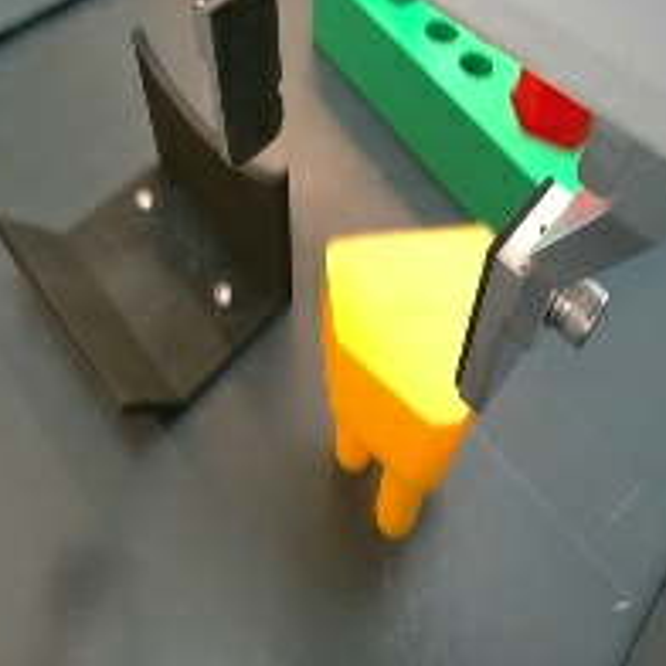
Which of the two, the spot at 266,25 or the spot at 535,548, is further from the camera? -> Probably the spot at 535,548.
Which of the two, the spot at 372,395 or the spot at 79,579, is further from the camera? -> Probably the spot at 79,579.
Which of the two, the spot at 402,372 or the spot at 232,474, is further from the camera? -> Probably the spot at 232,474.
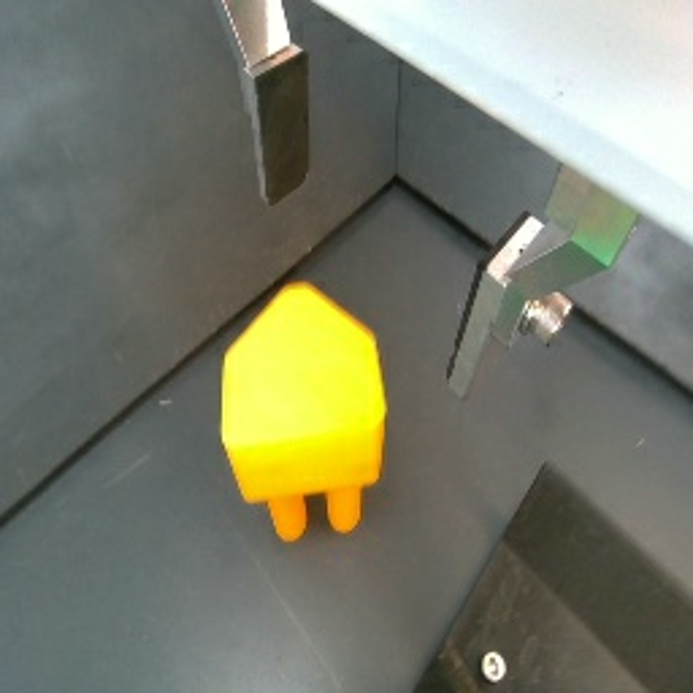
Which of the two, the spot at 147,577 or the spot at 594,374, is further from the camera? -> Probably the spot at 594,374.
